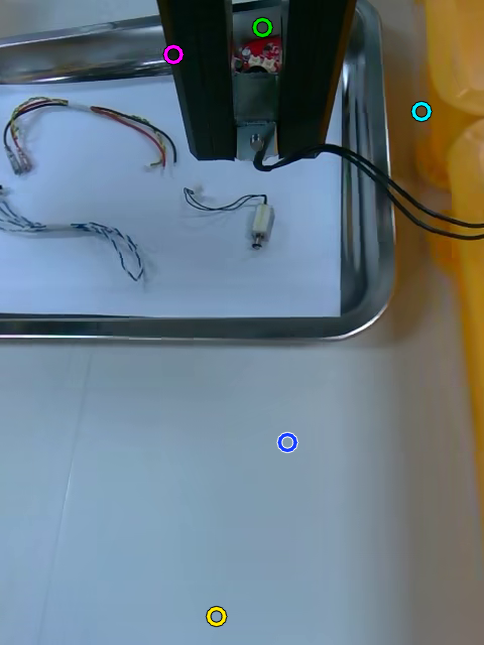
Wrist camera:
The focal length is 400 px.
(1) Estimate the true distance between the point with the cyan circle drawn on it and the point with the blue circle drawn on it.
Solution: around 23.6 centimeters
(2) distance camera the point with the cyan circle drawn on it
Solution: around 26.6 centimeters
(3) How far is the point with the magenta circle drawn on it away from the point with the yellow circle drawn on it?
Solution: around 23.1 centimeters
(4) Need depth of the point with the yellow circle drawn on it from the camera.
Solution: around 19.7 centimeters
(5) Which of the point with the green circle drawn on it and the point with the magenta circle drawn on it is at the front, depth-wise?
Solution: the point with the magenta circle drawn on it
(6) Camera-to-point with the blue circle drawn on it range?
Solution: around 21.6 centimeters
